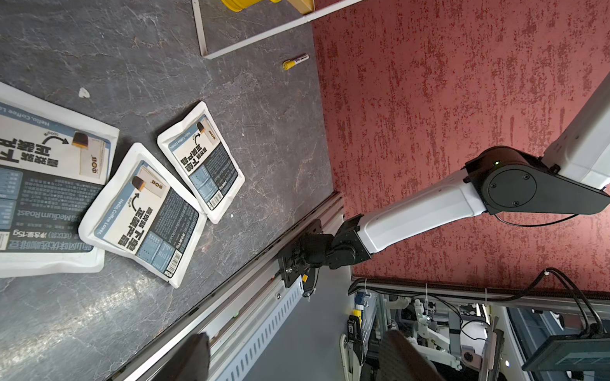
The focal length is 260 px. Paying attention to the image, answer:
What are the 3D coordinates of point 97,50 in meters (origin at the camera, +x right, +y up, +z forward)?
(-0.193, 0.122, 0.237)

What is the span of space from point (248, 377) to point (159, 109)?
1.219ft

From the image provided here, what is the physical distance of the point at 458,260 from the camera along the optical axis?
0.75 metres

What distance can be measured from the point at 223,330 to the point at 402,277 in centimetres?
63.6

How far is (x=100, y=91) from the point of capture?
0.779 ft

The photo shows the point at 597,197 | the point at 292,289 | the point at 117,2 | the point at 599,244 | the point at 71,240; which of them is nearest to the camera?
the point at 71,240

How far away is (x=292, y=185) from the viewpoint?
564mm

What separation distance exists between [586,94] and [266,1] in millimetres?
689

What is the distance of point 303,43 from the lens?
25.78 inches

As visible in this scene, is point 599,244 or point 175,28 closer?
point 175,28

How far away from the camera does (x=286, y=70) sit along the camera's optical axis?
0.57 m

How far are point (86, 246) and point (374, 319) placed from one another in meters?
1.22

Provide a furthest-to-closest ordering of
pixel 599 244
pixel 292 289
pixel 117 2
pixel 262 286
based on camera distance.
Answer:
pixel 599 244
pixel 292 289
pixel 262 286
pixel 117 2

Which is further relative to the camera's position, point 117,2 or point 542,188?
point 542,188

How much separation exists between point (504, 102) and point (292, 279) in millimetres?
618

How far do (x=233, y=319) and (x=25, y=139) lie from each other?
30.5 cm

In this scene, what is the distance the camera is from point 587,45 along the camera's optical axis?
563 millimetres

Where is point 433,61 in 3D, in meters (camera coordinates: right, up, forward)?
(0.320, 0.300, 0.674)

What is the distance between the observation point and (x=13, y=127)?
0.575 feet

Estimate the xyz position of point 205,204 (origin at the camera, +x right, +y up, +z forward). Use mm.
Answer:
(-127, -18, 329)

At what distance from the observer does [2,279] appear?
0.567ft

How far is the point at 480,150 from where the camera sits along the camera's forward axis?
675mm

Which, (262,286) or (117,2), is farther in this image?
(262,286)
